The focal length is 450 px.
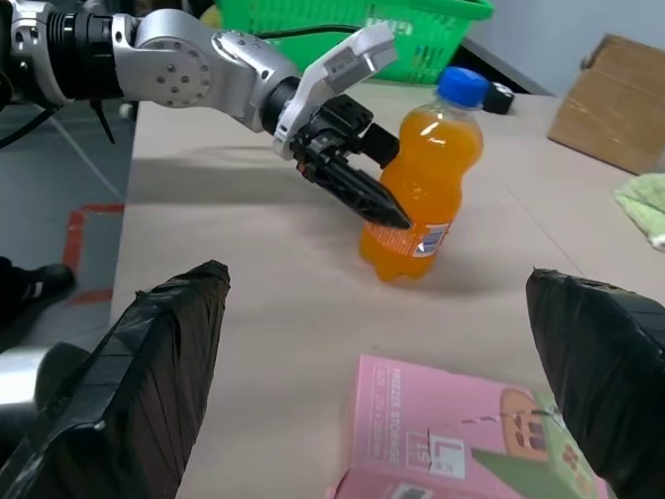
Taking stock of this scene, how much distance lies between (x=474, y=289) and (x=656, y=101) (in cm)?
40.7

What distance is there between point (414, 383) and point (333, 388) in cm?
5.8

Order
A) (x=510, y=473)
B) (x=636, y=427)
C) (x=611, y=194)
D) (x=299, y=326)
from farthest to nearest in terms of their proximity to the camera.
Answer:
1. (x=611, y=194)
2. (x=299, y=326)
3. (x=510, y=473)
4. (x=636, y=427)

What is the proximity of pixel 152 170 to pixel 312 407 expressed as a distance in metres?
0.252

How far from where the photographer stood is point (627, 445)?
2.72 inches

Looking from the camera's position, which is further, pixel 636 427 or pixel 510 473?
pixel 510 473

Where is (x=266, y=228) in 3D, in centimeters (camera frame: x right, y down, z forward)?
(-5.3, -1.7, 35.8)

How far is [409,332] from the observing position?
1.001 ft

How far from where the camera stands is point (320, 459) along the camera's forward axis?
0.231 meters

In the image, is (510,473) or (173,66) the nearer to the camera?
(510,473)

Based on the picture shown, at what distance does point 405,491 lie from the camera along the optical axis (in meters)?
0.195

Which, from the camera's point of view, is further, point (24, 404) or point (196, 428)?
point (24, 404)

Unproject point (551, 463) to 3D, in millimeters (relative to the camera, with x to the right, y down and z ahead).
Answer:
(99, 96, 201)

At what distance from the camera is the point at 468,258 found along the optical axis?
0.378 m

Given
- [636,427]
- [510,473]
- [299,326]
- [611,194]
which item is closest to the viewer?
[636,427]

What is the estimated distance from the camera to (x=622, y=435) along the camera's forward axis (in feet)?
0.229

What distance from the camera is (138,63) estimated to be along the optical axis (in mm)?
303

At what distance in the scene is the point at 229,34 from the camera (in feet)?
1.072

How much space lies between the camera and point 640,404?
0.215 feet

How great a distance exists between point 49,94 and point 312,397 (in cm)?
27.3

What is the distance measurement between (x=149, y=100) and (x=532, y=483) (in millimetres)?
334

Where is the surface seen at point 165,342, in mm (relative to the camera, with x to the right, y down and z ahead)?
(-25, 14, 68)

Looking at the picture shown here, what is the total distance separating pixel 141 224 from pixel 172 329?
0.288 meters
